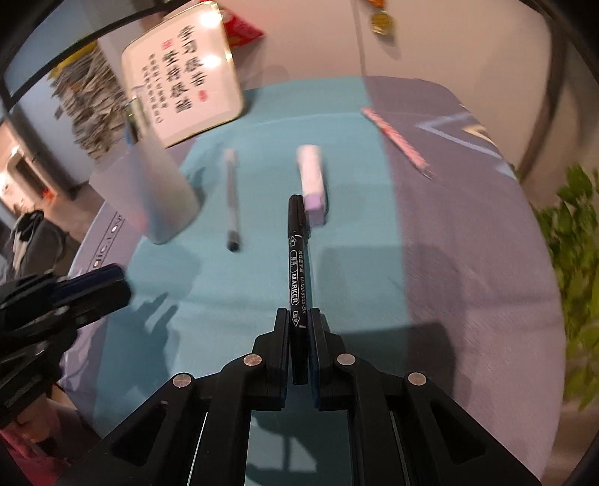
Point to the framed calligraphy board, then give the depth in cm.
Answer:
(183, 74), 25.9 cm

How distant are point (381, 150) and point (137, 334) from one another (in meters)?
0.278

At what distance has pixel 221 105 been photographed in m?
0.296

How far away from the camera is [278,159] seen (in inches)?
8.96

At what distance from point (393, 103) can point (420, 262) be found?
247 mm

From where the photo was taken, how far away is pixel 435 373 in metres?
0.098

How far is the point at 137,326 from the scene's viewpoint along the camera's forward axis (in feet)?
0.494

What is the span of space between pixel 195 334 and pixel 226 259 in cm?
6.2

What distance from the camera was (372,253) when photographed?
150 mm

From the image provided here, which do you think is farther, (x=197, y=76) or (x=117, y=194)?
(x=197, y=76)

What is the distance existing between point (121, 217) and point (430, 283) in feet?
1.176

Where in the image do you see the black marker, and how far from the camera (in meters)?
[297, 262], 0.139 meters

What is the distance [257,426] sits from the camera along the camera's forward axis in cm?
10.0

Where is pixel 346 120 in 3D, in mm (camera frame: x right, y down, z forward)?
(57, -149, 247)

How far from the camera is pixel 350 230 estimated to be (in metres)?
0.163

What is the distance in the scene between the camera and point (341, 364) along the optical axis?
74 millimetres

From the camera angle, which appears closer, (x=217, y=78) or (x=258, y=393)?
(x=258, y=393)

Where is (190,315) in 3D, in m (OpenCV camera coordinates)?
(-0.080, 0.052, 0.149)

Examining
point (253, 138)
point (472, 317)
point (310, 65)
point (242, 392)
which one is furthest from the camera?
point (310, 65)
